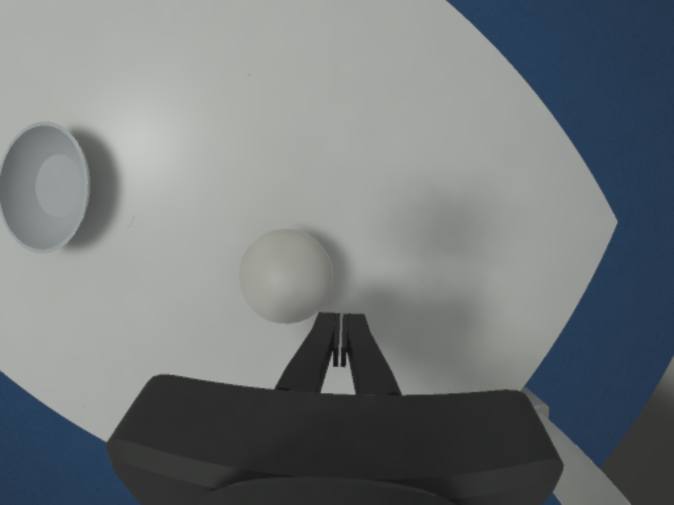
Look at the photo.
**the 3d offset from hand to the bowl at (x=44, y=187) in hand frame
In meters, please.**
left: 0.249 m, up: 0.076 m, forward: 0.047 m

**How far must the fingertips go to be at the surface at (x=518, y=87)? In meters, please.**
0.292 m

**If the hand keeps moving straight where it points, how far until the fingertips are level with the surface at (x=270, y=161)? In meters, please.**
0.102 m

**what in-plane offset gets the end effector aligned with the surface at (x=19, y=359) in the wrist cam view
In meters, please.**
left: 0.340 m, down: 0.090 m

